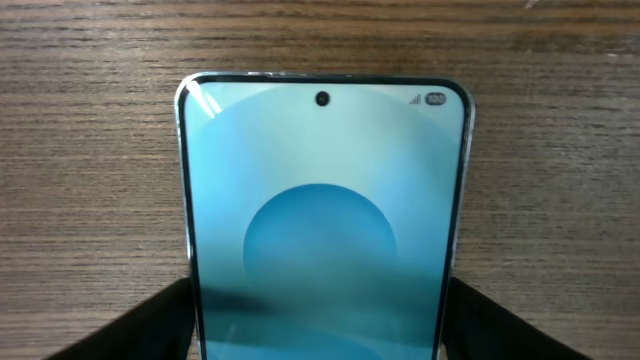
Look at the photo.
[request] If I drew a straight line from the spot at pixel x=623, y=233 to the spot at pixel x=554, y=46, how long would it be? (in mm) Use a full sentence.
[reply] The Euclidean distance from the spot at pixel x=623, y=233 to the spot at pixel x=554, y=46 measures 58 mm.
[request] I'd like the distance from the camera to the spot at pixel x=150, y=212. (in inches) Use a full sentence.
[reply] The distance between the lens and the spot at pixel x=150, y=212 is 3.6 in.
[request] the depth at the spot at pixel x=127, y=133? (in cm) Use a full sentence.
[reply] The distance between the lens and the spot at pixel x=127, y=133 is 8.6 cm.
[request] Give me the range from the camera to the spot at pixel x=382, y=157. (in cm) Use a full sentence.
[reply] Looking through the camera, the spot at pixel x=382, y=157 is about 7.6 cm away.
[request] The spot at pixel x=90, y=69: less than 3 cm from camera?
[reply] no
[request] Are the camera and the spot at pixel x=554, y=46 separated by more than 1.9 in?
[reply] yes
